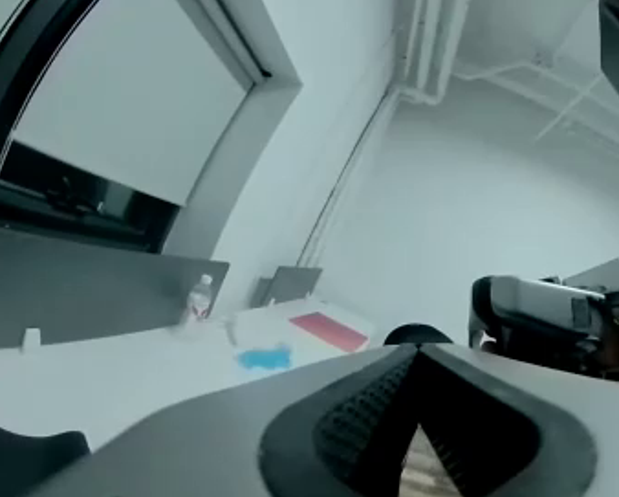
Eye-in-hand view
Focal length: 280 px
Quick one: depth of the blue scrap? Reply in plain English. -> 83.8 cm.
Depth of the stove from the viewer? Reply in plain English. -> No stove in view, so I can't say.
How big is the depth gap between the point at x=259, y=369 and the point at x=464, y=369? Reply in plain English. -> Just about 69.8 cm.
